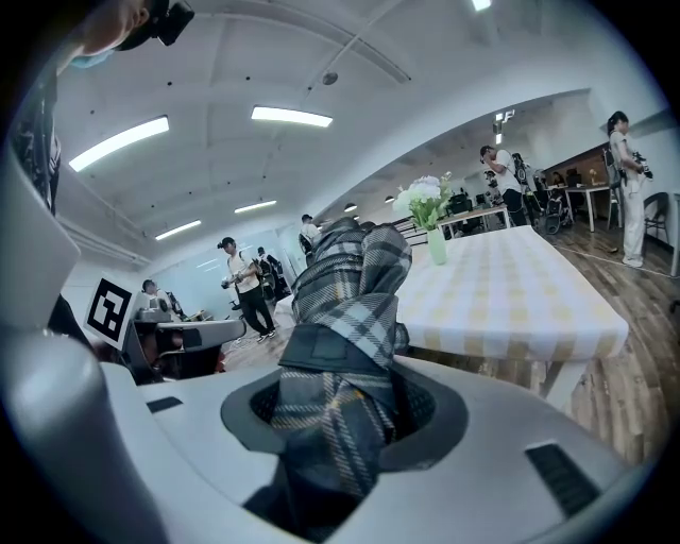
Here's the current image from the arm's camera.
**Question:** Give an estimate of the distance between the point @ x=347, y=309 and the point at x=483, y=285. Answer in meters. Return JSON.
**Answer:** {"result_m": 0.42}

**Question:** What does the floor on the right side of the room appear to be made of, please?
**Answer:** It appears to be made of wood or wood-look planks.

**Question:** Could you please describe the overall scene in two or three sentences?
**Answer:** This is a fisheye view of a large, bright indoor room with a white ceiling and long lights, where several people are standing or working. In the foreground, a grey gripper is at a bundle of dark plaid fabric. Beside it is a table with a checked cloth and a vase of flowers.

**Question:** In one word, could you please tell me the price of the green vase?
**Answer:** Unknown

